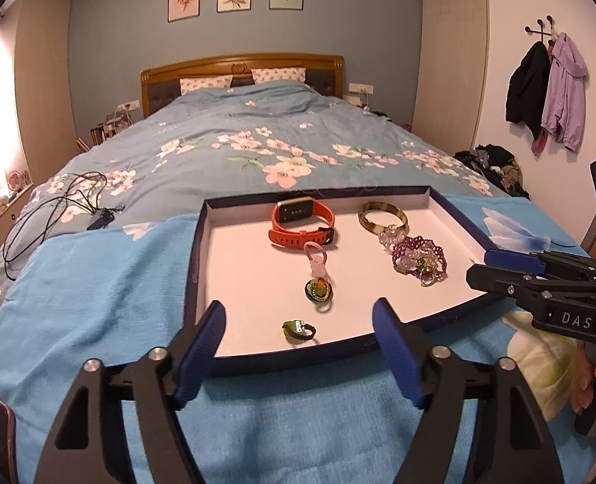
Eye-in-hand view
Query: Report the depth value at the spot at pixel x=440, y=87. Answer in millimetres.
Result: 1717 millimetres
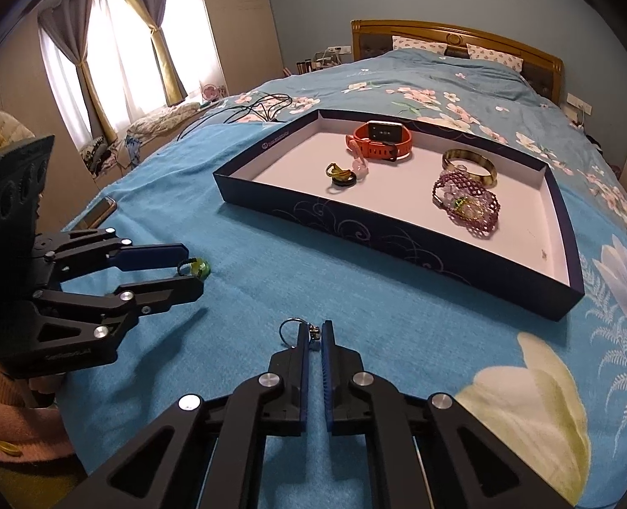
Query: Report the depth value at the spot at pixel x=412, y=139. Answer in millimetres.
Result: 263 millimetres
